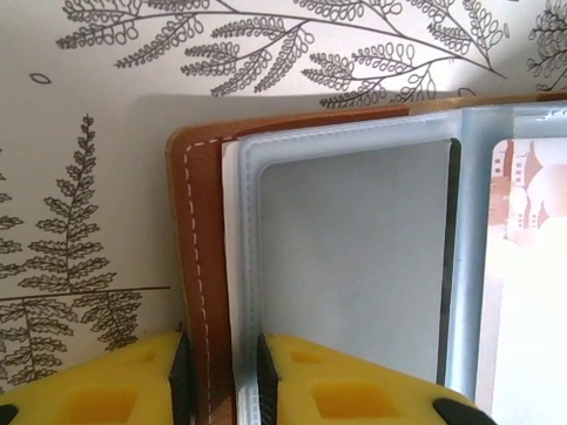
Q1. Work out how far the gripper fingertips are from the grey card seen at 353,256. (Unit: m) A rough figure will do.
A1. 0.04

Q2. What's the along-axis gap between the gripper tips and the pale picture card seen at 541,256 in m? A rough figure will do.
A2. 0.03

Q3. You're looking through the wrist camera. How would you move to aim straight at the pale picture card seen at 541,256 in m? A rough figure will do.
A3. right: 0.08 / up: 0.01

